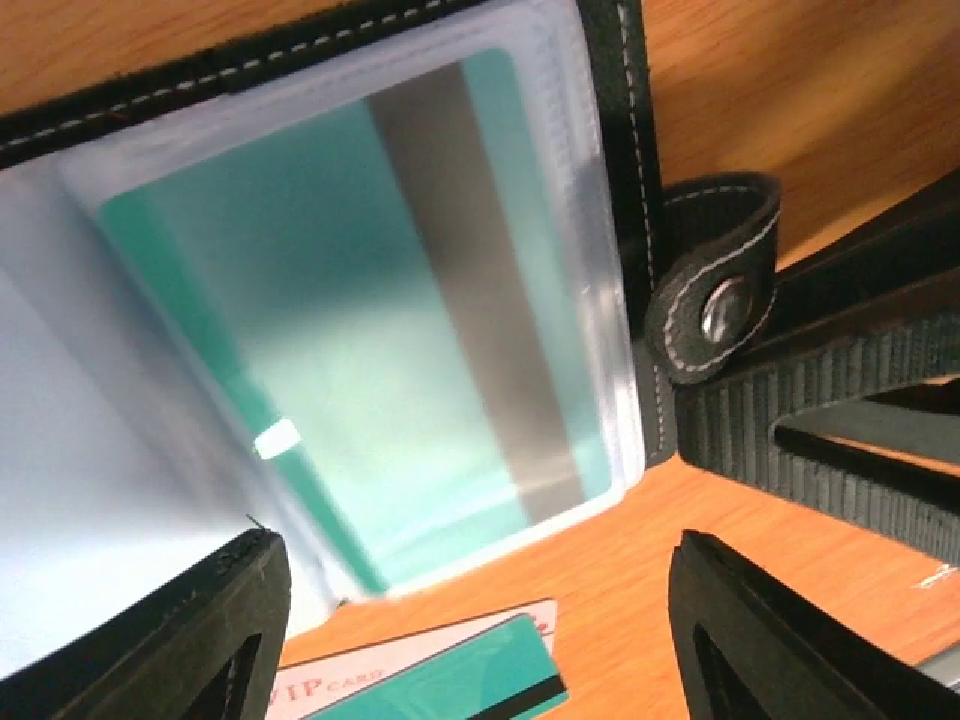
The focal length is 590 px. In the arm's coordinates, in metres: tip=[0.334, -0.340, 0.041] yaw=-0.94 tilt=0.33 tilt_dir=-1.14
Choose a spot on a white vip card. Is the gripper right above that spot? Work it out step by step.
White vip card: at (311, 686)
Going straight down, the gripper lands at: (453, 500)
Offset right in the image ≈ -0.034 m
Offset up in the image ≈ -0.068 m
Image right, in the arm's axes = (cos(yaw), sin(yaw)) = (cos(-0.94), sin(-0.94)) = (0.590, -0.808)
Image up, in the arm's axes = (-sin(yaw), cos(yaw)) = (0.808, 0.590)
Move = offset right × image right + offset up × image up = -0.034 × (0.590, -0.808) + (-0.068) × (0.808, 0.590) = (-0.075, -0.013) m
Goal = tip + move = (0.334, -0.340) + (-0.075, -0.013) = (0.259, -0.353) m
Length of the move = √((-0.075)² + (-0.013)²) = 0.076 m
Lined up (within 0.02 m)? 0.076 ≥ 0.02, so no
